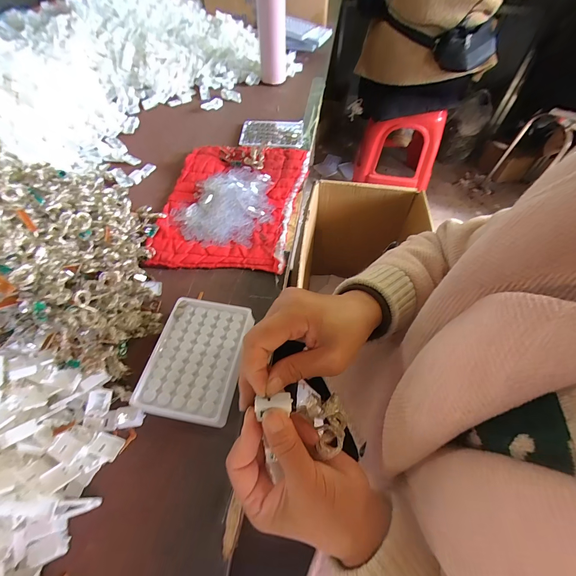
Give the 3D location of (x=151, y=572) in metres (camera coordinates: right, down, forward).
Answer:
(-0.117, 0.244, 0.250)

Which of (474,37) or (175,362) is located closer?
(175,362)

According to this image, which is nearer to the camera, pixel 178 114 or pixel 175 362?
pixel 175 362

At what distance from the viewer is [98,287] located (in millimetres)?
330

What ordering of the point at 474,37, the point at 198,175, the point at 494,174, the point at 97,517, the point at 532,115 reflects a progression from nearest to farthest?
the point at 97,517 → the point at 198,175 → the point at 474,37 → the point at 532,115 → the point at 494,174

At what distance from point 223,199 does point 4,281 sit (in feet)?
0.989

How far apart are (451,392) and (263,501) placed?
0.152 meters

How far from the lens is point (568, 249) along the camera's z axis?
0.602 ft

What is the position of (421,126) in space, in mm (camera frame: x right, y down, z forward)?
(571, -693, 1251)

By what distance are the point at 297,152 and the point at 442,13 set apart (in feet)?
3.059

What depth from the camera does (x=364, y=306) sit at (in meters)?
0.256

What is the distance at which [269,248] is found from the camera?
1.464 ft

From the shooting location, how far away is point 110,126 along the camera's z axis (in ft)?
2.062

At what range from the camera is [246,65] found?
0.789m

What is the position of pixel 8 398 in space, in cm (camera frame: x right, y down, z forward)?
(-25.1, 9.9, 26.2)

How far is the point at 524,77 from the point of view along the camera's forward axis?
1.450 metres

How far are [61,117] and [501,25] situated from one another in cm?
178.0

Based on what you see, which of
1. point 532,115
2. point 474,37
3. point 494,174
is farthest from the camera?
point 494,174

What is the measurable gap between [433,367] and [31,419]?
1.202ft

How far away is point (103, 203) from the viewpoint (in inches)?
15.50

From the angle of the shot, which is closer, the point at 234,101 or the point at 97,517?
the point at 97,517

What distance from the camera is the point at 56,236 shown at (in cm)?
33.8

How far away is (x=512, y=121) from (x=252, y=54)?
1.445 meters
